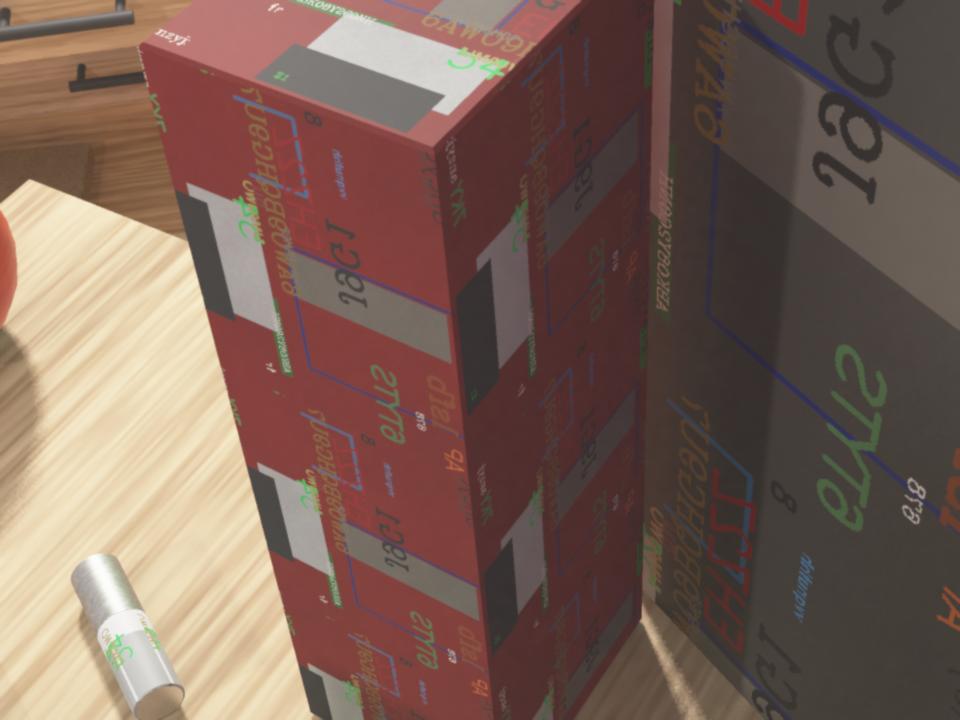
**Question:** In terms of distance from the camera, does the surface at <274, 201> exceed the battery at <127, 638>?
A) Yes
B) No
**Answer:** B)

**Question:** Tell me the distance between the camera and the surface at <221, 348>.
A) 32 centimetres
B) 16 centimetres
**Answer:** A)

**Question:** what's the real distance the battery at <127, 638> to the surface at <221, 348>
A) 22 centimetres
B) 13 centimetres
C) 57 centimetres
D) 35 centimetres
**Answer:** B)

**Question:** 80 centimetres — is the surface at <550, 624> closer than that to the camera?
A) No
B) Yes
**Answer:** B)

**Question:** Which of the two, the surface at <607, 154> or the surface at <303, 552>, is further from the camera?
A) the surface at <607, 154>
B) the surface at <303, 552>
**Answer:** B)

